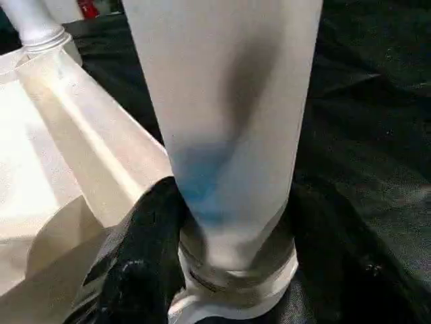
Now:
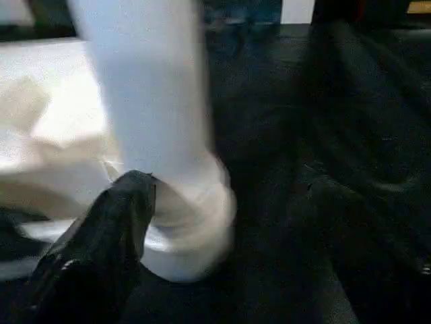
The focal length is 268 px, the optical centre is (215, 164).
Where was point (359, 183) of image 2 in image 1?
[398, 204]
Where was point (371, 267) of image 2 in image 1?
on the gripper
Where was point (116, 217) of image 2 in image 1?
on the gripper
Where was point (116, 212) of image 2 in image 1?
on the gripper
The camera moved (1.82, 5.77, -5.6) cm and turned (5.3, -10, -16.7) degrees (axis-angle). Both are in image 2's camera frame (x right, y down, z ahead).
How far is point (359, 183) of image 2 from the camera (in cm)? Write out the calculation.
In image 1: (398, 204)
Lens distortion: small
Without the rotation = (398, 204) rotated by (-5.3, 10, 16.7) degrees = (455, 306)
Disparity in y = 306 − 183 = 123 px
Pixels from centre = 306 − 164 = 142 px
Depth = (focal length × move down − pixels from centre × move ahead) / disparity = (268 × 5.77 − 142 × (-5.6)) / 123 = (1546.36 − (-795.2)) / 123 = 2341.56 / 123 = 19.0 cm
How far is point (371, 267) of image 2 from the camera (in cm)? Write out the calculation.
In image 1: it moves with the camera, so can't triangulate
Depth ≈ 6.6 cm
